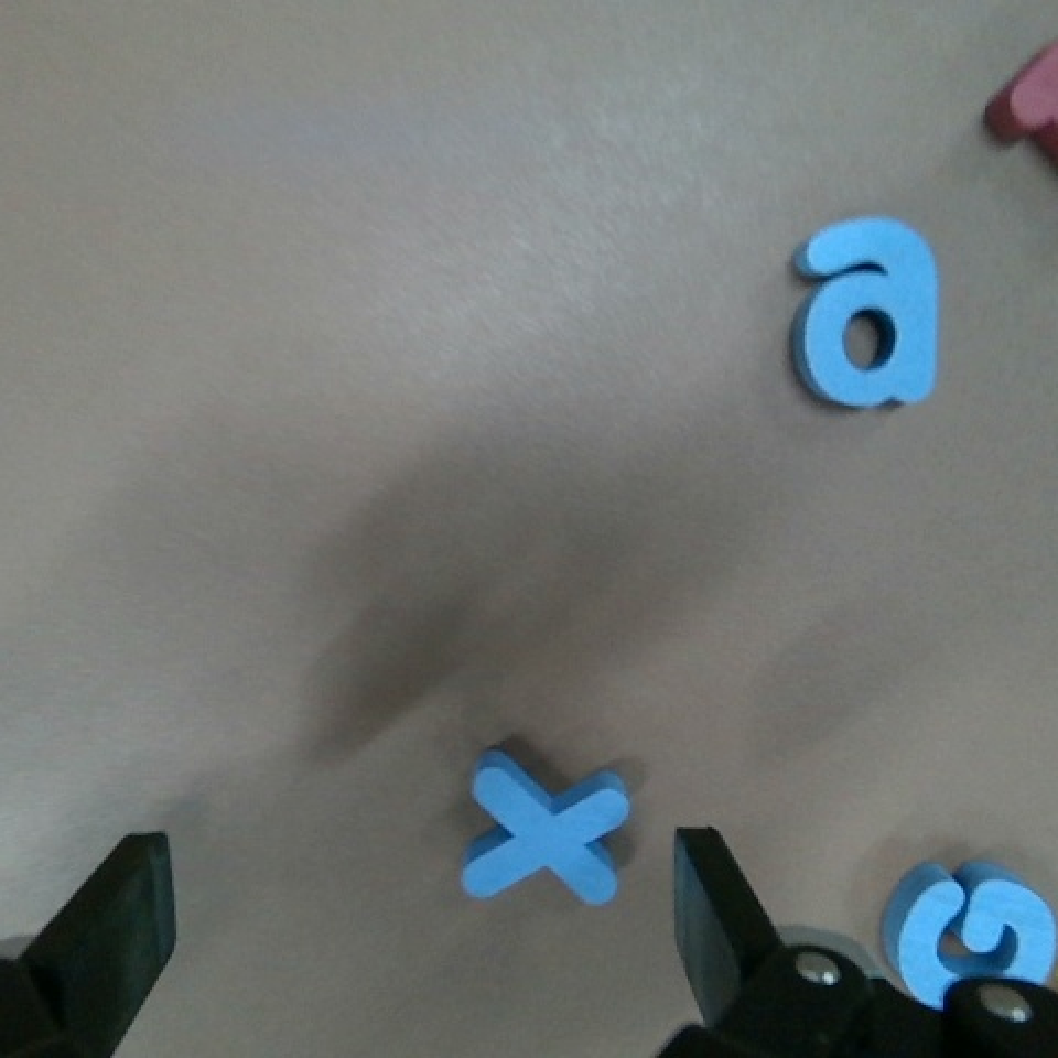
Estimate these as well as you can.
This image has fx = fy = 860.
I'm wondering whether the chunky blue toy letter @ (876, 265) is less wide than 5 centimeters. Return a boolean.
true

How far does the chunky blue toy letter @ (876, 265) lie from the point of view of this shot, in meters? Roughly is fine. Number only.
0.15

